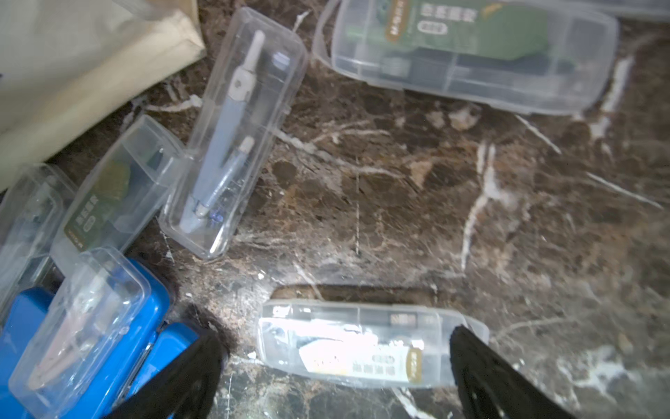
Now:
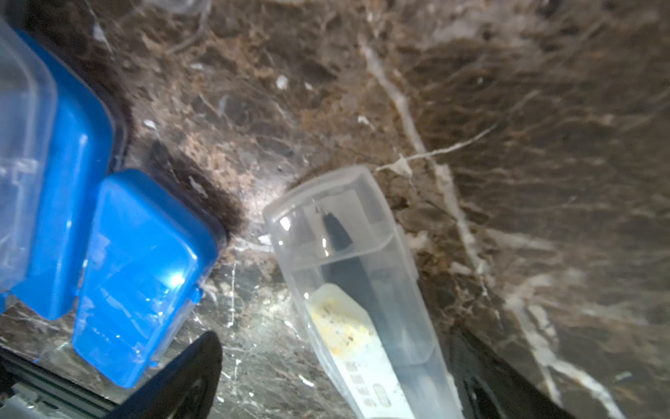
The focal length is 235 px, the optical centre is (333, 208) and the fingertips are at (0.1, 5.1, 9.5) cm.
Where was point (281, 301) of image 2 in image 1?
[262, 396]
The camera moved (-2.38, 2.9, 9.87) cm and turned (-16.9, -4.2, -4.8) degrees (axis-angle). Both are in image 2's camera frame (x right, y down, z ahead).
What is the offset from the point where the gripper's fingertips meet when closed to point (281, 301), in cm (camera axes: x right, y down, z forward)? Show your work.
Match in image 1: (262, 396)
Lens distortion: small
Without the rotation = (262, 396) rotated by (16.9, 4.2, 4.8) degrees = (280, 295)
Parallax in y = 295 - 301 = -6 px, too small to triangulate
Depth ≈ 11.4 cm
Right of the camera ≈ -2.5 cm
Down from the camera ≈ 4.2 cm
Offset = (right, down, depth) - fingertips = (-2.5, 4.2, 11.4) - (0.1, 5.1, 9.5) = (-2.6, -0.9, 1.9) cm
Would the fingertips close on that exact spot? no
